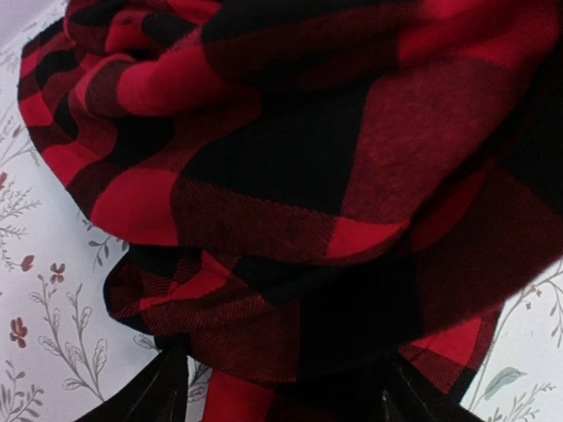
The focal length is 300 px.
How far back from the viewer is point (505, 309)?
10.7 cm

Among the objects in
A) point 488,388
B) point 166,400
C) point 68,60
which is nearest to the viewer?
point 166,400

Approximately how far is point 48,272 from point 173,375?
98 mm

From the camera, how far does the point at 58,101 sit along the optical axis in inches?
5.93

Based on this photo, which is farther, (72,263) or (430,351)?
(72,263)

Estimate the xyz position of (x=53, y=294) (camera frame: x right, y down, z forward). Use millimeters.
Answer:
(-114, 44, 117)

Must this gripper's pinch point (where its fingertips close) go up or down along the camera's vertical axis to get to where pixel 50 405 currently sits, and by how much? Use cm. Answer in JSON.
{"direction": "down", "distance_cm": 4.7}

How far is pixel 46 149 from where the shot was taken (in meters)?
0.131

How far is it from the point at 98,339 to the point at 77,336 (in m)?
0.013

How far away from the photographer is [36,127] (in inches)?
5.69

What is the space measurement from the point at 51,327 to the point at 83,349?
23mm

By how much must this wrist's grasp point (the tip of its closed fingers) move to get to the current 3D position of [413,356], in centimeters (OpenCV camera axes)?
(5.4, 0.8, 0.8)

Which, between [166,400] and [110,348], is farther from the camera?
[110,348]

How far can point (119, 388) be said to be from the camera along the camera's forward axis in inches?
4.02

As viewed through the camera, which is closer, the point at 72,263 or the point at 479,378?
the point at 479,378

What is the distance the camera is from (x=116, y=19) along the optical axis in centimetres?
12.3

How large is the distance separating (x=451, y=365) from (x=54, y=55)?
32.3 cm

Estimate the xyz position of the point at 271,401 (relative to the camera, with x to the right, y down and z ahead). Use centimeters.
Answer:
(-0.3, 7.2, 9.6)

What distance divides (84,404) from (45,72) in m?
0.223

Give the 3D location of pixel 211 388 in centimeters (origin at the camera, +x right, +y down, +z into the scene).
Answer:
(-2.6, 7.1, 10.1)

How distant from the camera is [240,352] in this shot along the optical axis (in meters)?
0.081

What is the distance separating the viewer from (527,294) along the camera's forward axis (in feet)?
0.356

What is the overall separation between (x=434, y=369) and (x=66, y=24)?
0.884ft

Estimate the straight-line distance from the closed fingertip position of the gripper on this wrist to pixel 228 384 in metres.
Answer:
0.026

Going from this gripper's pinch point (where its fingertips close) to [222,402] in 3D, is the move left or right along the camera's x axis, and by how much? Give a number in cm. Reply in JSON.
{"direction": "left", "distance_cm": 2.2}

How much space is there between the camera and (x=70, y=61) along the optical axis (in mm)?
167

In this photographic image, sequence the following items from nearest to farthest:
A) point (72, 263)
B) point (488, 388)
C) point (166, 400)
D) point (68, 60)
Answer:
point (166, 400) → point (488, 388) → point (72, 263) → point (68, 60)
